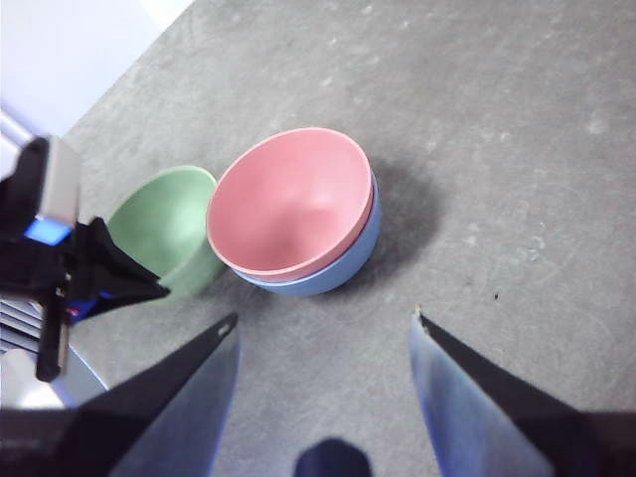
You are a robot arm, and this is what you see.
Advance the TCP 0.6 metres along its approach direction: would it remain short of the red bowl at (289, 199)? Answer yes or no.
Answer:
No.
How far are the fingers' ends from the green bowl at (164, 224)? Use a full sentence.
Answer:
The distance from the fingertips to the green bowl at (164, 224) is 0.403 metres.
How far to the side of the end effector does the red bowl at (289, 199) lie? Use a full sentence.
Answer:
The TCP must translate sideways to align with the red bowl at (289, 199), by 0.036 metres left.
